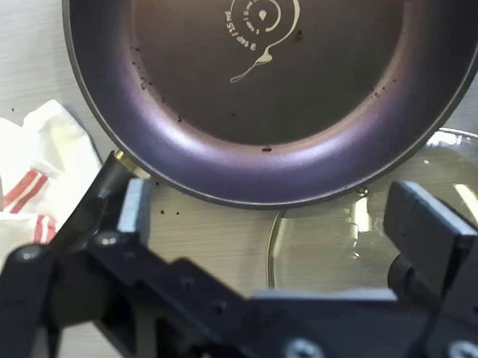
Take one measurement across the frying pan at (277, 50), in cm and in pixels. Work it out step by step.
Physical span ≈ 30.2 cm
Opposite edges: (74, 71), (475, 71)
Apparent span = 475 − 74 = 401 px
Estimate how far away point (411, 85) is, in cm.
34.3
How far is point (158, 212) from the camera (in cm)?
43.8
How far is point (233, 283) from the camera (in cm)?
43.5
